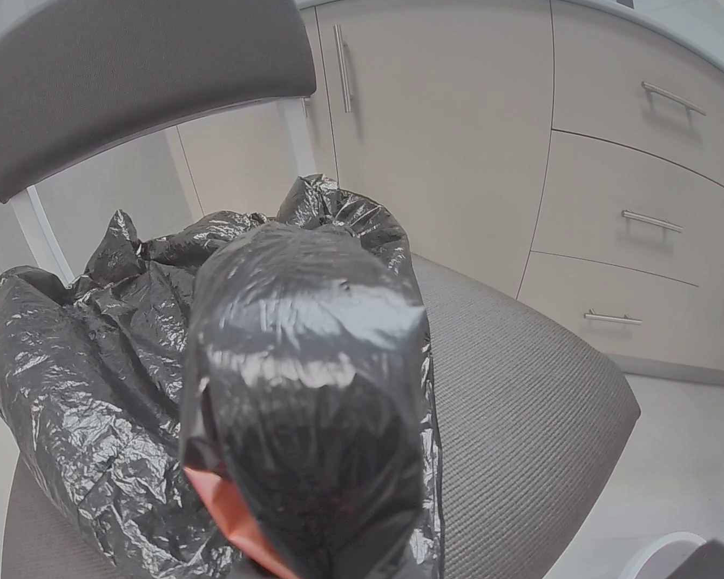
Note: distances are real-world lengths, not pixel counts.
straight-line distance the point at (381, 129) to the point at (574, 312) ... 54.9 cm
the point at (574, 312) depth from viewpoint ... 55.1 cm
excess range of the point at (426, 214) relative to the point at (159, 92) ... 33.4 cm
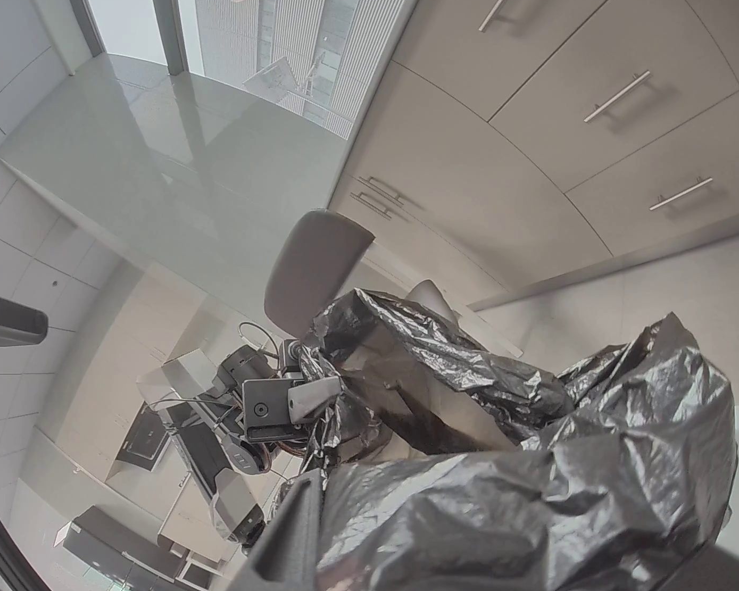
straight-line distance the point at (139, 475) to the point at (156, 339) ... 151.2 cm
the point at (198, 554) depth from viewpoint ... 165.1 cm
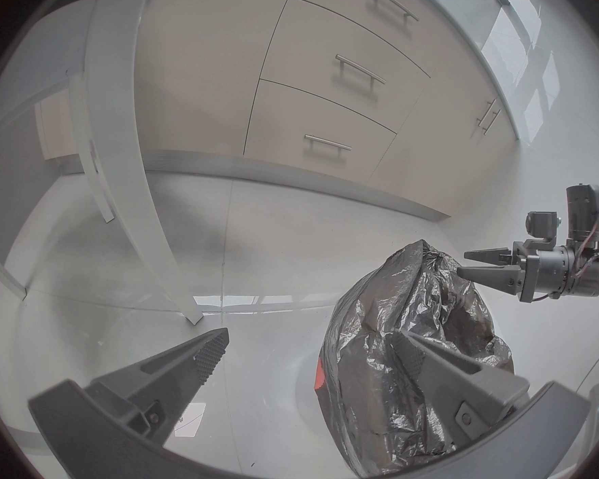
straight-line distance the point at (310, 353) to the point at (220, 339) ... 28.5 cm
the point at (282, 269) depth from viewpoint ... 41.6 cm
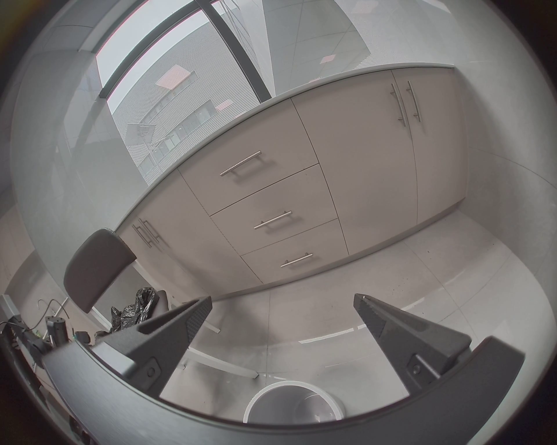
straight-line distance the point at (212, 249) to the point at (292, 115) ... 61.2 cm
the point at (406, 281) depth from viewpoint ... 50.6 cm
